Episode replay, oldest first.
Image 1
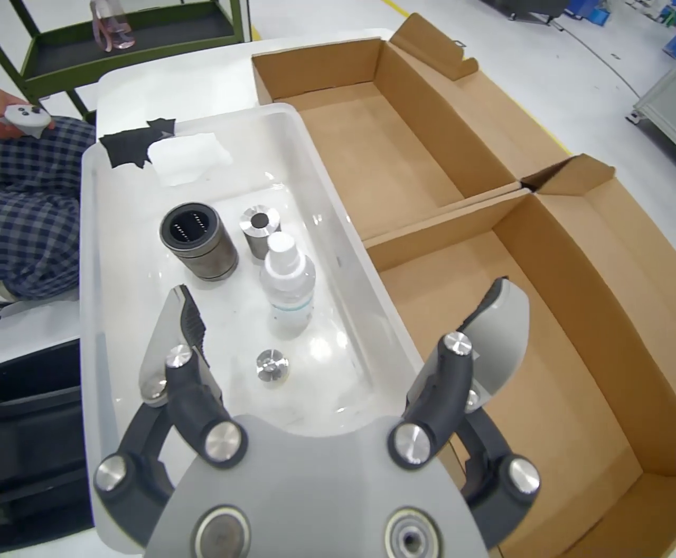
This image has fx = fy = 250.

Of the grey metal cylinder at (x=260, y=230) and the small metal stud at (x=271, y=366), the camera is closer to the small metal stud.
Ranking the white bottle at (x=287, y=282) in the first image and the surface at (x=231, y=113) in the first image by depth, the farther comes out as the surface at (x=231, y=113) in the first image.
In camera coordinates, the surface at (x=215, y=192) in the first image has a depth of 30.3 cm.
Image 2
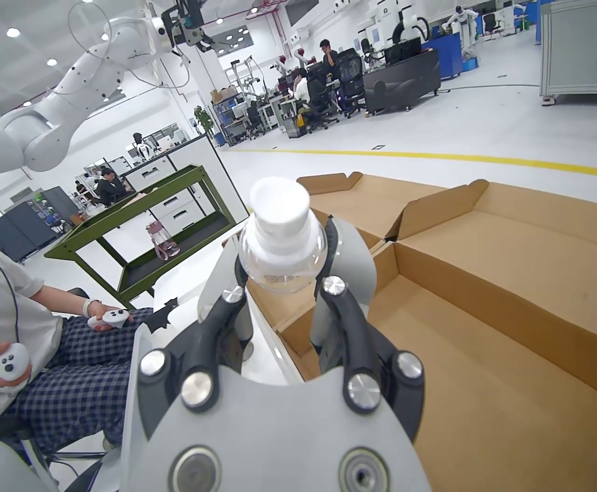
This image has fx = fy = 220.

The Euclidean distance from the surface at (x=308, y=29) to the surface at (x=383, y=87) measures 417.2 cm.
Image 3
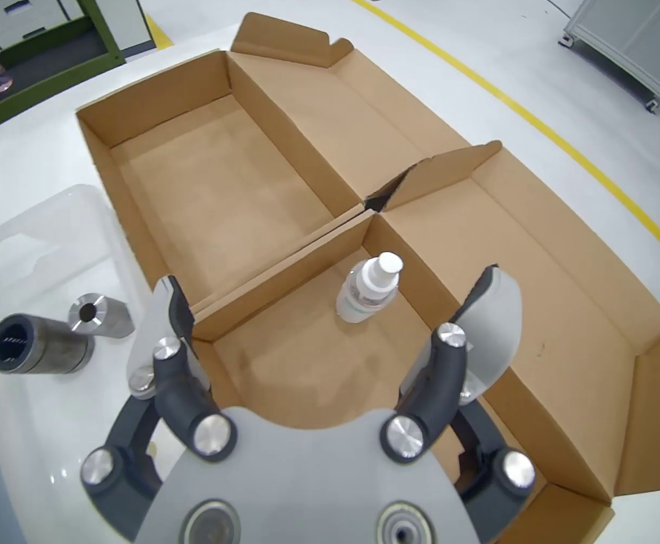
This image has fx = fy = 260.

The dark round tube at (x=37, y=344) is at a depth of 19.4 cm.
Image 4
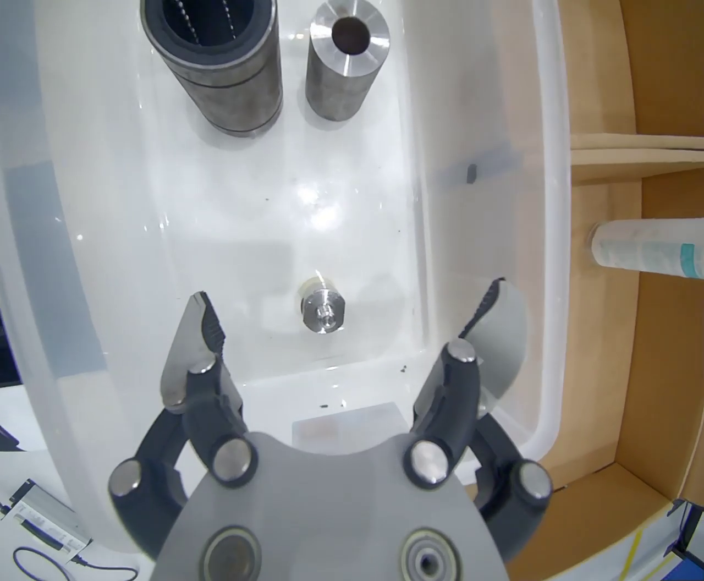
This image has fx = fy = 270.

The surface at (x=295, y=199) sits 17.4 cm from the camera.
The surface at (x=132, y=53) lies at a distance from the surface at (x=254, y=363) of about 21.0 cm.
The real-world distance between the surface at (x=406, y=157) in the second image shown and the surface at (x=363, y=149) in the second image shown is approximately 70.4 cm.
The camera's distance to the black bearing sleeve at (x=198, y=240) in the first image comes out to 21.4 cm.
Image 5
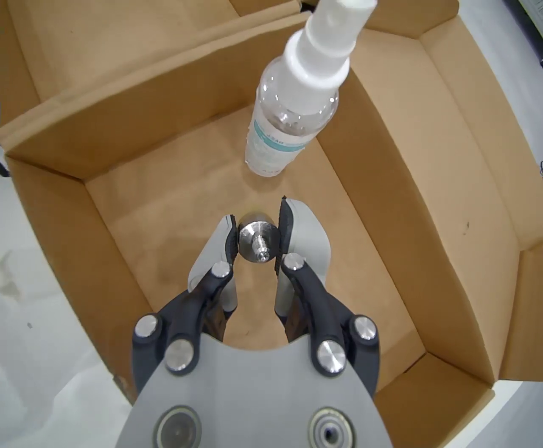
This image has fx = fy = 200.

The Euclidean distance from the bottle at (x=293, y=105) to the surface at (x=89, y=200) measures 17.4 cm.
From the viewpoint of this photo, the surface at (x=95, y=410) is 15.5 cm away.
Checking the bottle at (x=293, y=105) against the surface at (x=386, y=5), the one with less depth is the bottle at (x=293, y=105).
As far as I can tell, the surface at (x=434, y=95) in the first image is 32.7 cm from the camera.
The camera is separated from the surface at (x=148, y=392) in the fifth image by 5.0 cm.
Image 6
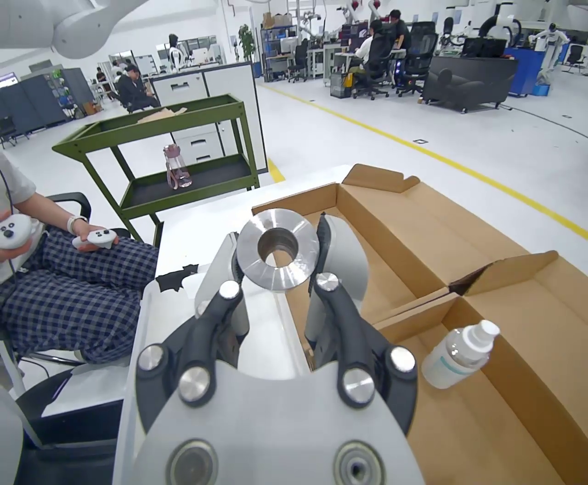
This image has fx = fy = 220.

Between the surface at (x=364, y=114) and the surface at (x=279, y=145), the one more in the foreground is the surface at (x=279, y=145).
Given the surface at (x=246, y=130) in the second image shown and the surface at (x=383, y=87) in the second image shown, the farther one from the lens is the surface at (x=246, y=130) in the second image shown.
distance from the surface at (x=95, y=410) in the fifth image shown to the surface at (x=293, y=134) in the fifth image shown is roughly 26.2 cm
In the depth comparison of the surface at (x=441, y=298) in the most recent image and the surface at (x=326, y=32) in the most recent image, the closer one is the surface at (x=441, y=298) in the most recent image.
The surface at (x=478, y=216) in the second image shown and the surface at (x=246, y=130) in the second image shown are 645.1 cm apart.
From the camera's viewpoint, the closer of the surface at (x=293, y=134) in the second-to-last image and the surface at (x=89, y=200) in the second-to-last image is the surface at (x=293, y=134) in the second-to-last image.
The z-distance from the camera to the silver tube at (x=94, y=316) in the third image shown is 22.9 cm.
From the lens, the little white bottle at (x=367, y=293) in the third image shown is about 18.8 cm away.
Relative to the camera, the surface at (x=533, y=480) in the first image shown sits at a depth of 6.1 cm.
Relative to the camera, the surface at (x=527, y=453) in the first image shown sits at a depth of 21.9 cm.
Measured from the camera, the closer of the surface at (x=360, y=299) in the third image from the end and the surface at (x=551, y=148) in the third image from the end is the surface at (x=551, y=148) in the third image from the end.
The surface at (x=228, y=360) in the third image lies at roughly 26.3 cm from the camera.
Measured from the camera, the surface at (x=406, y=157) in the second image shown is 200.6 cm away.
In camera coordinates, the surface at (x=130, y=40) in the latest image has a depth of 456.8 cm.
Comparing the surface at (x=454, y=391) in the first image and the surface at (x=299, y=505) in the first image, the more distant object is the surface at (x=454, y=391) in the first image.
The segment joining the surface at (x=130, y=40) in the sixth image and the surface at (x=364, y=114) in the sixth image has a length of 548.4 cm.
